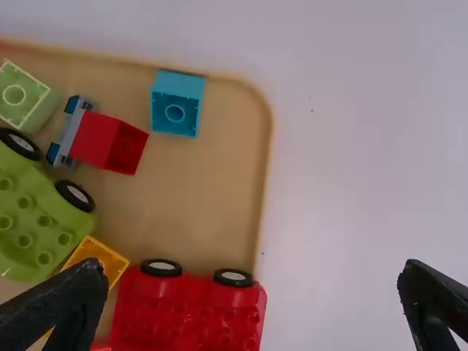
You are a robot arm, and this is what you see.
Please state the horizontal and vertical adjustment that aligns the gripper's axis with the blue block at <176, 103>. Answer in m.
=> left by 0.049, up by 0.020
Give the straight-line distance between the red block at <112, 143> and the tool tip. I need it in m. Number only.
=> 0.139
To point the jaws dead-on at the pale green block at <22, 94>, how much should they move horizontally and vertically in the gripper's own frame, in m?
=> left by 0.145, up by 0.028
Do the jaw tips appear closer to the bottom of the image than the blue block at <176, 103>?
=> yes
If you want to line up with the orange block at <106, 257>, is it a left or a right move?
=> left
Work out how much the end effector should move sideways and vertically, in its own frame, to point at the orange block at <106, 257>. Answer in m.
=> left by 0.093, down by 0.068
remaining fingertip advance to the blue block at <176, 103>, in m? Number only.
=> 0.130
